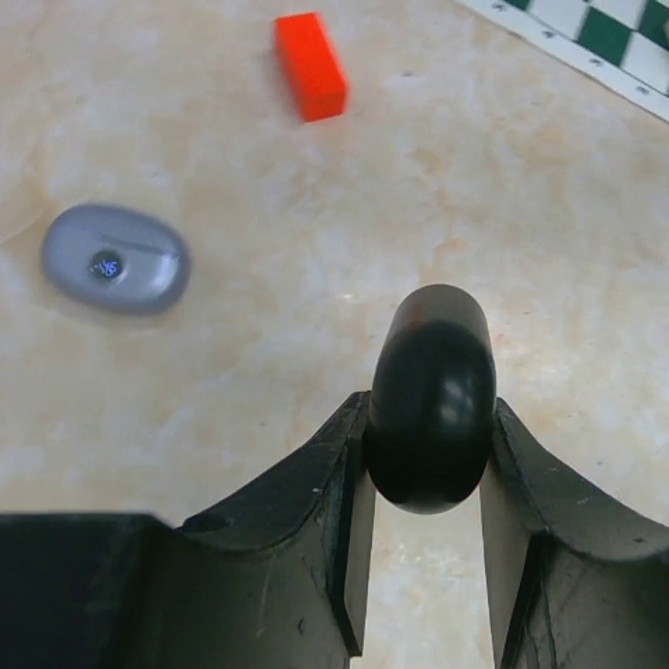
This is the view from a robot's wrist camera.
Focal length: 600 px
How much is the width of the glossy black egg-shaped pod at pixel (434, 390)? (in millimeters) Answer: approx. 23mm
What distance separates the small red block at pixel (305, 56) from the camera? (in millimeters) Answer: approx. 320mm
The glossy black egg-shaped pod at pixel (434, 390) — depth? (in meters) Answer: approx. 0.106m
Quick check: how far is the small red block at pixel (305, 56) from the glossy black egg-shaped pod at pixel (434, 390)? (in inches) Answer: approx. 10.8in
